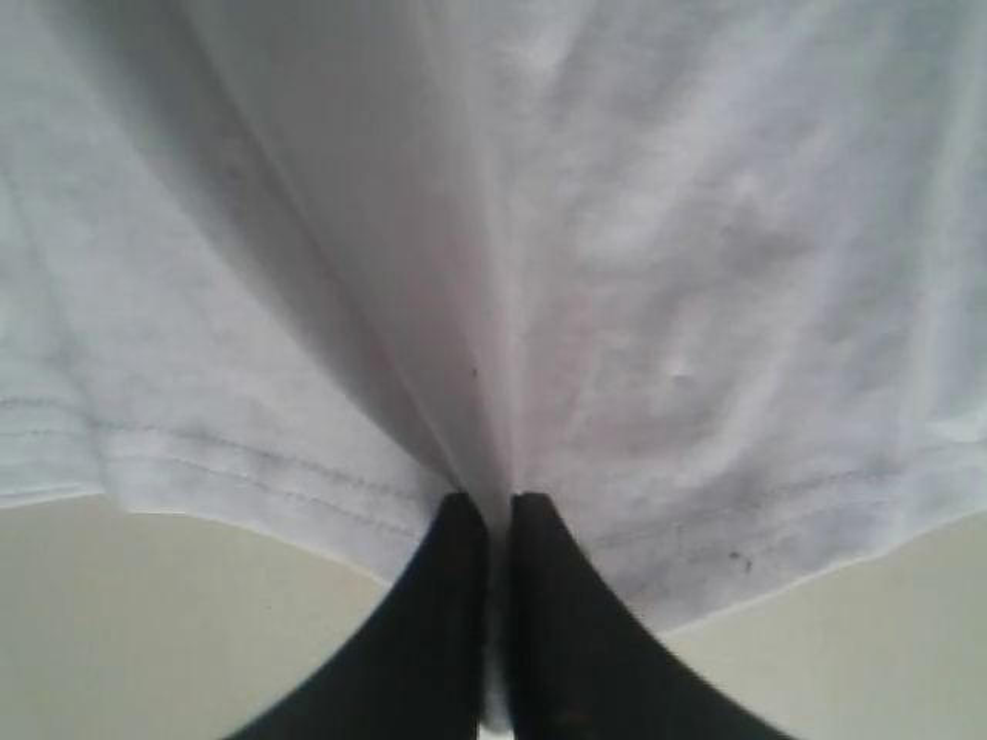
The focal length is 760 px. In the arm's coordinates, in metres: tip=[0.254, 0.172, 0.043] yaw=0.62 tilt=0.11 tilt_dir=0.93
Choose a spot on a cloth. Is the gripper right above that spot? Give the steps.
Cloth: at (636, 261)
Where the gripper would land: (473, 426)
Gap right in the image ≈ 0.032 m
Gap up in the image ≈ 0.038 m
Image right, in the arm's axes = (cos(yaw), sin(yaw)) = (cos(0.62), sin(0.62)) = (0.814, 0.581)
Image up, in the arm's axes = (-sin(yaw), cos(yaw)) = (-0.581, 0.814)
Move = gap right * image right + gap up * image up = 0.032 * (0.814, 0.581) + 0.038 * (-0.581, 0.814) = (0.004, 0.050) m
New position = tip + move = (0.254, 0.172) + (0.004, 0.050) = (0.258, 0.222) m
Length of the move = sqrt(0.004^2 + 0.050^2) = 0.050 m
Lined up (within 0.02 m)? 0.050 >= 0.02, so no
